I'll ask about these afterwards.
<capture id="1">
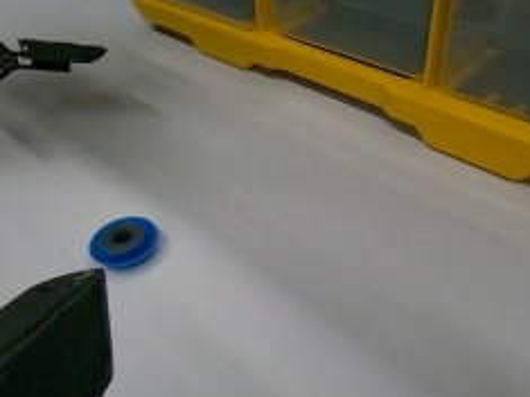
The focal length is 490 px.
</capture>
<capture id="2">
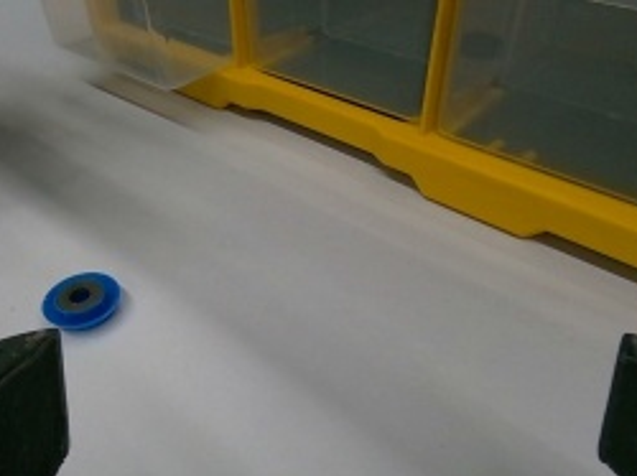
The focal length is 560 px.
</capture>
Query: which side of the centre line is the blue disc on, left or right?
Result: left
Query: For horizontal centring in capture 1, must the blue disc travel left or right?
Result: right
